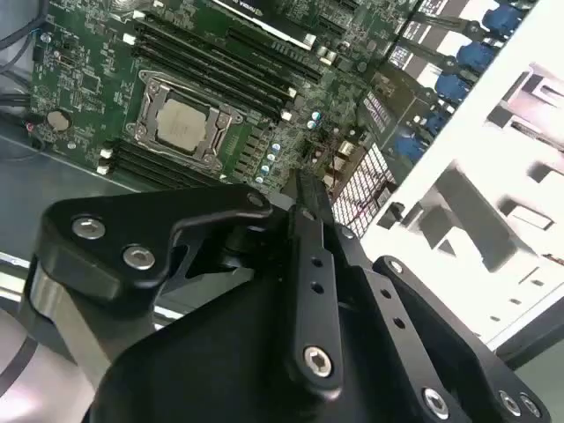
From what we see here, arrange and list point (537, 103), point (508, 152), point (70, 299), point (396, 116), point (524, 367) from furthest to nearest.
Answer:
1. point (524, 367)
2. point (508, 152)
3. point (537, 103)
4. point (396, 116)
5. point (70, 299)

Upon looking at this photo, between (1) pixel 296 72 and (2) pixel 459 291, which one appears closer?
(1) pixel 296 72

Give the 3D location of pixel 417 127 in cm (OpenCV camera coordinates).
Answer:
(8.7, -5.2, 22.3)

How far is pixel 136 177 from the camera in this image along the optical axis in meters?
0.376

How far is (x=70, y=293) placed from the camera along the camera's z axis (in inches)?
2.83

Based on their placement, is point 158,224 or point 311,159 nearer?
point 158,224

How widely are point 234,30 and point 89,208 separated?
267 millimetres

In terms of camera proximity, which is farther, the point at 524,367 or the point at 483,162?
the point at 524,367

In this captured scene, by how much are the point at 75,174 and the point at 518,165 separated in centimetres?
46.4

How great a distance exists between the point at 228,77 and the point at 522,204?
347mm

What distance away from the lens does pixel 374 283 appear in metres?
0.098

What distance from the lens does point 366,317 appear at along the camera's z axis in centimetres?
9.0

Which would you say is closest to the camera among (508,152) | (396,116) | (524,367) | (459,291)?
(396,116)

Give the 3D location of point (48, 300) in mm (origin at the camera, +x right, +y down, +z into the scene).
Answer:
(-52, 20, 77)

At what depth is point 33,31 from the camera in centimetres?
29.8

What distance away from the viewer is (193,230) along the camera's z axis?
0.312 ft

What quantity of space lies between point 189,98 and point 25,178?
0.582 ft

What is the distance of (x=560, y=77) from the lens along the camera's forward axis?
1.057 feet

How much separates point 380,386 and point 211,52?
304mm

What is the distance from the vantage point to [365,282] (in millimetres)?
98

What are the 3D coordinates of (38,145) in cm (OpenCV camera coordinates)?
(-25.1, -6.5, 35.8)

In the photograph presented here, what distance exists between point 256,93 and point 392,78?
0.123 metres

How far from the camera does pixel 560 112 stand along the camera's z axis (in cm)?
33.5
